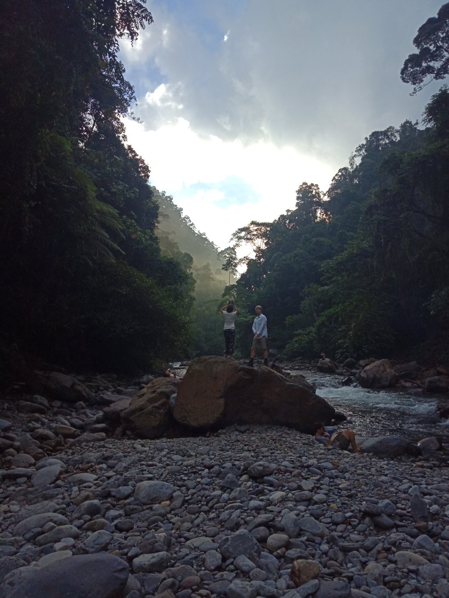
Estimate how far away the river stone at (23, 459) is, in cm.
468.0
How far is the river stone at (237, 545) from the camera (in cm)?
266.6
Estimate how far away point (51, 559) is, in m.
2.547
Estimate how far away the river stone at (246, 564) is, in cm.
250.0
